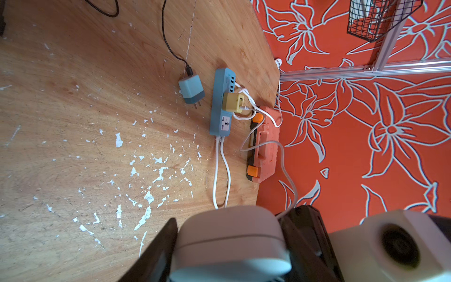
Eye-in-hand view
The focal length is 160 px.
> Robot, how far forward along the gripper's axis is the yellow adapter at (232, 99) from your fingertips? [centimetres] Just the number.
30.3
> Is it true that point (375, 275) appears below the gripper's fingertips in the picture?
yes
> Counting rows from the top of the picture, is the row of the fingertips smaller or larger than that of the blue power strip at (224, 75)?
larger
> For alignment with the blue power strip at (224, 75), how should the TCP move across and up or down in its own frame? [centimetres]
left 0.8 / up 3.7
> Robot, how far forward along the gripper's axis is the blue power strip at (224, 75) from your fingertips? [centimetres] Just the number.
34.4
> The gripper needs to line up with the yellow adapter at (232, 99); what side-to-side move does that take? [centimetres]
right 1.1
